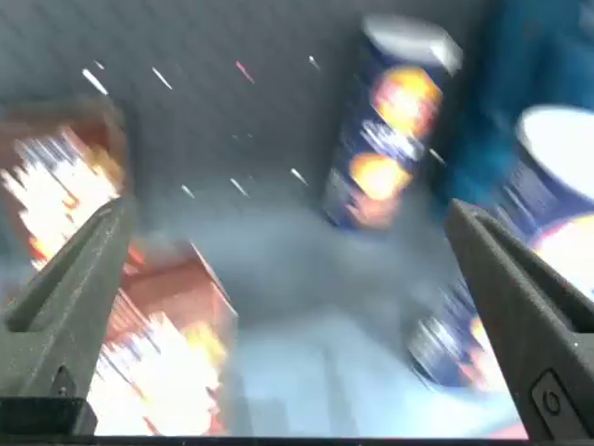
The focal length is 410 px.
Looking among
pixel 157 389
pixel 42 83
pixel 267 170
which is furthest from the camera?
pixel 267 170

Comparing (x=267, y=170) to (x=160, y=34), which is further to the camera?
(x=267, y=170)

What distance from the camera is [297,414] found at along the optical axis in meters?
0.32

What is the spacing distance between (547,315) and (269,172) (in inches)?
15.25

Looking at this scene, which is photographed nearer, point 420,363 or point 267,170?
point 420,363

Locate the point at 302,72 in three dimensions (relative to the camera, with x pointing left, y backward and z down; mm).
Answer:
(-5, -392, -145)

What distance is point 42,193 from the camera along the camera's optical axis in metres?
0.30

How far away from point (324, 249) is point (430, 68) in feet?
0.70

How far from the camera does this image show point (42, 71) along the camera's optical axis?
0.28 meters

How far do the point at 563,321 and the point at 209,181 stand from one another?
375 millimetres

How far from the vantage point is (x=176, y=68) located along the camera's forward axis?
33.4cm

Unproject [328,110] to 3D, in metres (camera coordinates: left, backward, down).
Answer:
(-0.033, -0.437, -0.120)

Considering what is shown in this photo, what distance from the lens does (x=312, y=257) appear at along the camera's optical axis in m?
0.46

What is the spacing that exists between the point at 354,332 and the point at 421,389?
0.241 feet

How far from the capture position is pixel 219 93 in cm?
36.6

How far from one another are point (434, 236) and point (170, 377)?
381 mm

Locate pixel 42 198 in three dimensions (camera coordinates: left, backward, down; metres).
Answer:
(0.198, -0.298, -0.019)

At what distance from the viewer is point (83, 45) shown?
28.8 centimetres

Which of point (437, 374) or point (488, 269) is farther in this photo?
point (437, 374)

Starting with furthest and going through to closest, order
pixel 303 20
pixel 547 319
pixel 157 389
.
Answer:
pixel 303 20
pixel 157 389
pixel 547 319

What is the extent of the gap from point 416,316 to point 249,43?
30.4 cm

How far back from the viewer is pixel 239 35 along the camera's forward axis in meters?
0.34

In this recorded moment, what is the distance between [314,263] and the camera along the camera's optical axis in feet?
1.48
